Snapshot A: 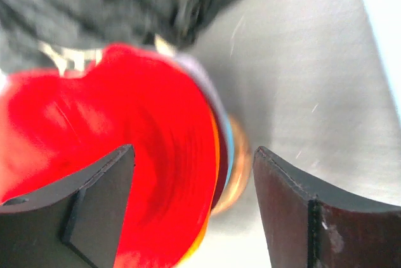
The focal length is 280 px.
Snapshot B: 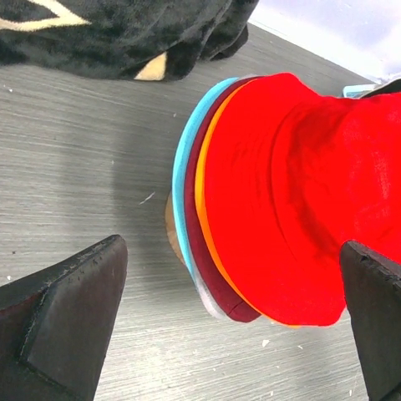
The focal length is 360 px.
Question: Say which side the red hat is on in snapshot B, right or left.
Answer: right

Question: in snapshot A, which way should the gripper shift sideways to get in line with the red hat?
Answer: left

